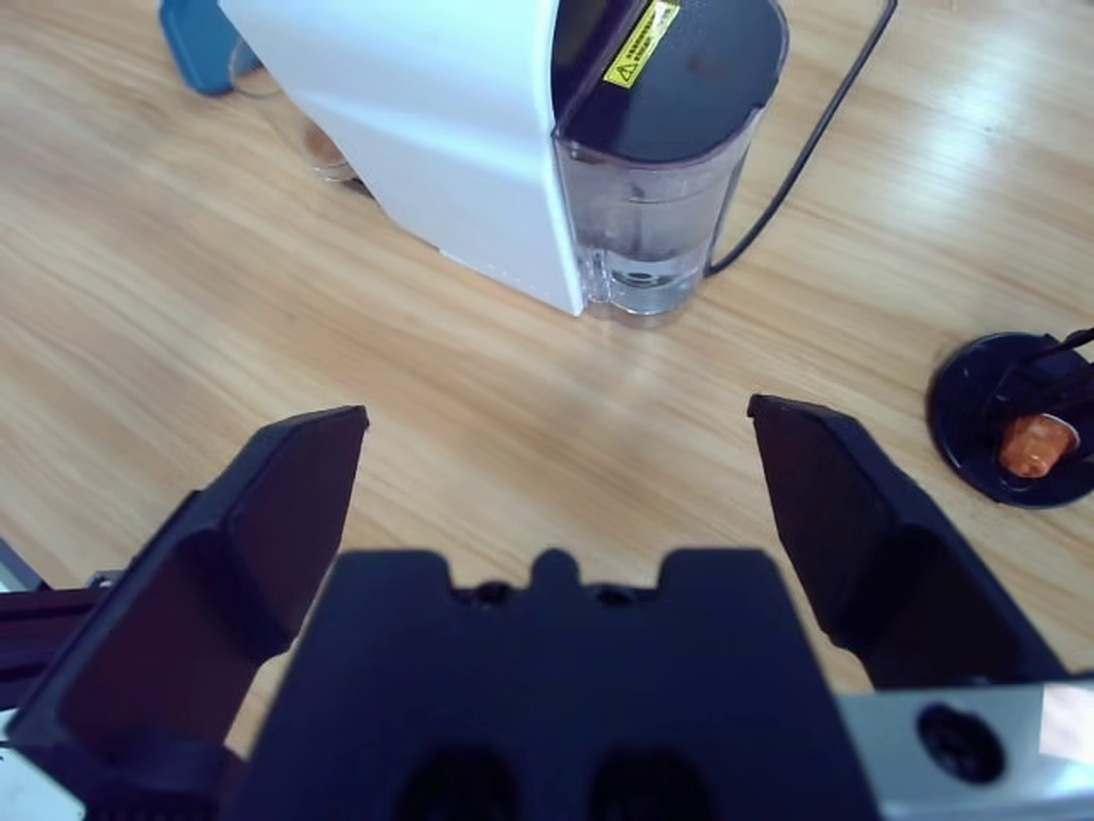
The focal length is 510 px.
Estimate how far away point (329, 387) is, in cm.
38.6
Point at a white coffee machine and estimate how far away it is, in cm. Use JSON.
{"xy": [556, 141], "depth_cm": 20.9}
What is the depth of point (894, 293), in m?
0.34
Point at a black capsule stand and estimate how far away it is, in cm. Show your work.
Position in the image: (1004, 377)
Endpoints: (1010, 334), (1010, 503)
Span in the image = 503 - 334 = 169 px
True span ≈ 10.8 cm
Depth = focal length × true span / span in the image = 510 × 10.8 / 169 = 32.6 cm
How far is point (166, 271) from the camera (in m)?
0.43
